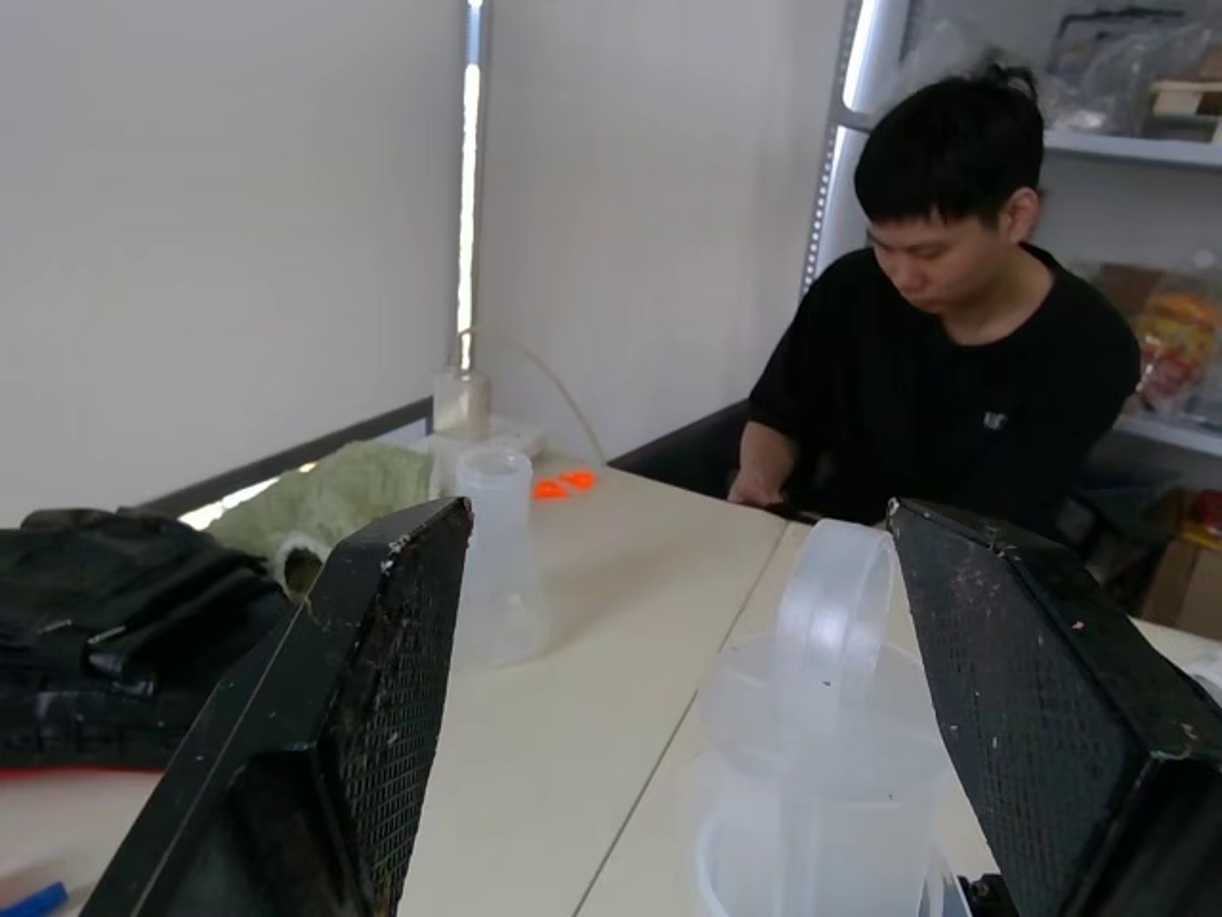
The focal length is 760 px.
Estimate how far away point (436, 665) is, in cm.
8.7
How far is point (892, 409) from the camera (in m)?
0.99
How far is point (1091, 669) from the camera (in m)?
0.06
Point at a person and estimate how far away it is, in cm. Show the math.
Pixel: (957, 363)
Opposite edges: (833, 264), (1128, 399)
Apparent size = sqrt((1128 - 833)^2 + (399 - 264)^2) = 324 px
Physical size: about 39.7 cm
Distance from the camera = focal length * physical size / apparent size = 760 * 39.7 / 324 = 93.1 cm
